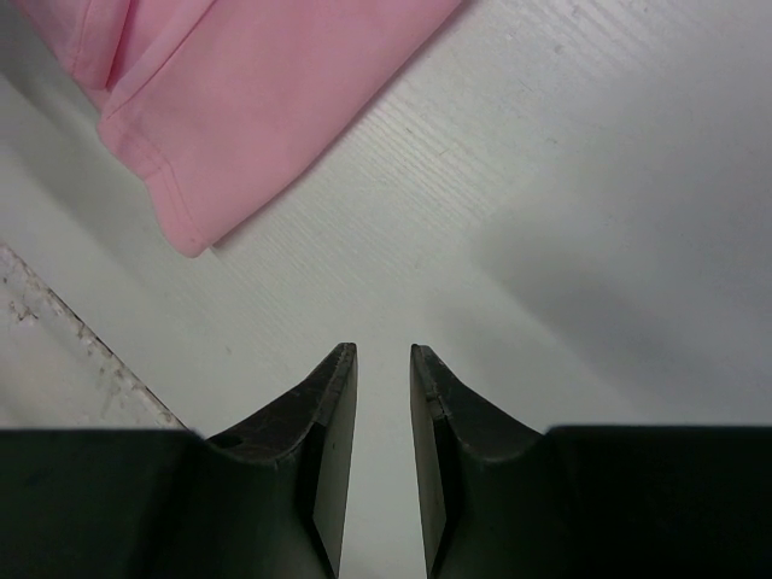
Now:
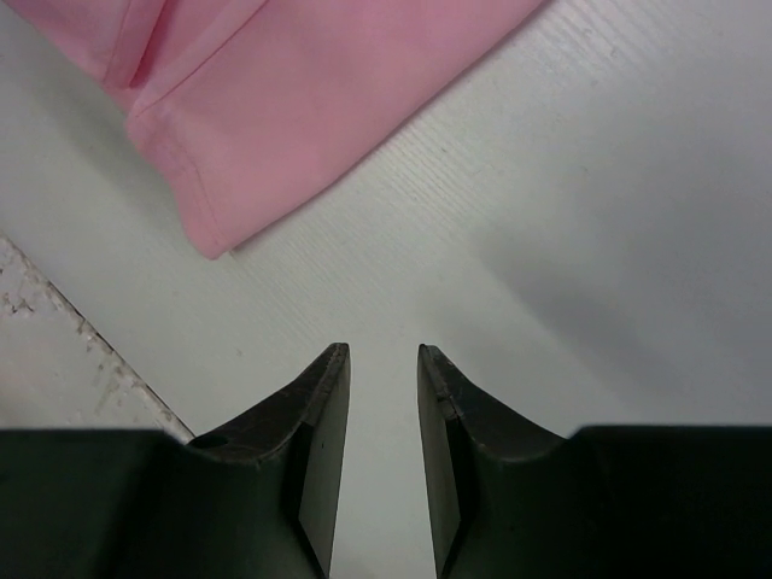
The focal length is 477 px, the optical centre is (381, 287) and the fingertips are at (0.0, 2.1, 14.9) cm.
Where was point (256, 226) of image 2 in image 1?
[231, 221]
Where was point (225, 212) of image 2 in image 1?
[199, 209]
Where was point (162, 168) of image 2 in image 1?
[136, 167]
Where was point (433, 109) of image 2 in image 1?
[395, 88]
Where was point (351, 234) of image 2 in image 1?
[326, 224]
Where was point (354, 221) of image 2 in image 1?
[327, 211]
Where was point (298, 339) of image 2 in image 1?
[283, 335]
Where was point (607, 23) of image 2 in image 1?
out of view
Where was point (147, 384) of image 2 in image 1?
[146, 386]
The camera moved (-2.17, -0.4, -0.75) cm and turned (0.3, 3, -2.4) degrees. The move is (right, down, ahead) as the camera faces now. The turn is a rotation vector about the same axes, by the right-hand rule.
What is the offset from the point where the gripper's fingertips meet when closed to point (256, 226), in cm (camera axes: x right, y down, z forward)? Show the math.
In image 1: (231, 221)
Lens distortion: small
Without the rotation = (231, 221) rotated by (-0.3, -3, 2.4) degrees = (206, 216)
Shift in x = 206 - 256 = -50 px
Pixels from centre = 206 - 381 = -175 px
Depth = (focal length * move right - pixels from centre * move ahead) / shift = (477 * (-2.17) - (-175) * (-0.75)) / (-50) = (-1035.09 - 131.25) / (-50) = -1166.34 / (-50) = 23.3 cm
Right of the camera = (x - centre x) * depth / focal length = (256 - 381) * 23.3 / 477 = -6.1 cm
Down from the camera = (y - centre y) * depth / focal length = (226 - 287) * 23.3 / 477 = -3.0 cm
From the fingertips = (right, down, depth) - fingertips = (-6.1, -3.0, 23.3) - (0.0, 2.1, 14.9) = (-6.1, -5.1, 8.4) cm
Would closing now pinch that exact spot? no
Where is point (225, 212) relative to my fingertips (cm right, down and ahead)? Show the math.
In image 1: (199, 209)
Lens distortion: small
Without the rotation = (199, 209) rotated by (-0.3, -3, 2.4) degrees = (173, 202)
Shift in x = 173 - 225 = -52 px
Pixels from centre = 173 - 381 = -208 px
Depth = (focal length * move right - pixels from centre * move ahead) / shift = (477 * (-2.17) - (-208) * (-0.75)) / (-52) = (-1035.09 - 156) / (-52) = -1191.09 / (-52) = 22.9 cm
Right of the camera = (x - centre x) * depth / focal length = (225 - 381) * 22.9 / 477 = -7.5 cm
Down from the camera = (y - centre y) * depth / focal length = (212 - 287) * 22.9 / 477 = -3.6 cm
From the fingertips = (right, down, depth) - fingertips = (-7.5, -3.6, 22.9) - (0.0, 2.1, 14.9) = (-7.5, -5.7, 8.0) cm
Would closing now pinch that exact spot? no
